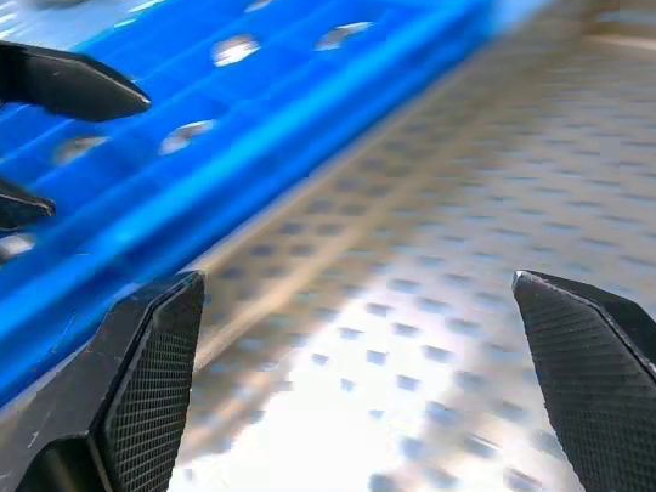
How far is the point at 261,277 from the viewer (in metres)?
0.193

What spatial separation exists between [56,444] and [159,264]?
118mm

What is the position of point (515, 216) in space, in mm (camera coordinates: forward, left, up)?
(198, -77, 12)

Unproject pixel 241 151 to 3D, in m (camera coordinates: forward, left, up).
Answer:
(0.174, 0.032, 0.035)

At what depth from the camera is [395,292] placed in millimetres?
188

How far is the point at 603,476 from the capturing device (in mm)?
73

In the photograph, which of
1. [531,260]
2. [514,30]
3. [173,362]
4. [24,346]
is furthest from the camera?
[514,30]

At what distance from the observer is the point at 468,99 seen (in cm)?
22.8

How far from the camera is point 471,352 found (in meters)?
0.165

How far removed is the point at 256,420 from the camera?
0.543 ft

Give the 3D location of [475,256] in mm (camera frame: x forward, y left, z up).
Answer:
(190, -58, -4)

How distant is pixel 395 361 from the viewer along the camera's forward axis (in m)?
0.169

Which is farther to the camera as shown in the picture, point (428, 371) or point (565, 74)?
point (565, 74)

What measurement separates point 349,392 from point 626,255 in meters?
0.111

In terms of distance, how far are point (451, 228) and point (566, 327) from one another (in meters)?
0.120

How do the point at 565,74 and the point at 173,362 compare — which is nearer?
the point at 173,362

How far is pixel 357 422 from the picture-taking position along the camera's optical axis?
15.8 centimetres

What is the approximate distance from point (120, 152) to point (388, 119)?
14.1 cm

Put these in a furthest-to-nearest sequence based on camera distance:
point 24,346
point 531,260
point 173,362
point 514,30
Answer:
point 514,30 > point 531,260 > point 24,346 > point 173,362

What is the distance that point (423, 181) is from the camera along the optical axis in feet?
0.725

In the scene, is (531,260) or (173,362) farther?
(531,260)

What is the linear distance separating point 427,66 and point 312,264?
0.101 m

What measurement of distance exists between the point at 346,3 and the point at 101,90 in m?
0.170
